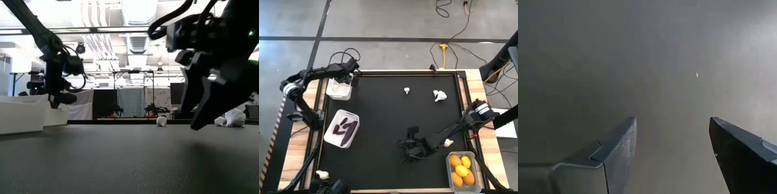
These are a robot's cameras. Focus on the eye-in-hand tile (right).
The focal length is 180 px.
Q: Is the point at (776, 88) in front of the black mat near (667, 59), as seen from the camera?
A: Nope
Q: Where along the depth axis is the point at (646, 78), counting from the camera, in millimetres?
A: 133mm
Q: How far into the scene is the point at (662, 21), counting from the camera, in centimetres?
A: 13.9cm
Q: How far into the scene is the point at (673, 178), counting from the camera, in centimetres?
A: 13.8cm
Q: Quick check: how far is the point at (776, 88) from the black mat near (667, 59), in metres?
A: 0.132m
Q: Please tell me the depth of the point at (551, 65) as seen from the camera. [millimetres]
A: 113mm
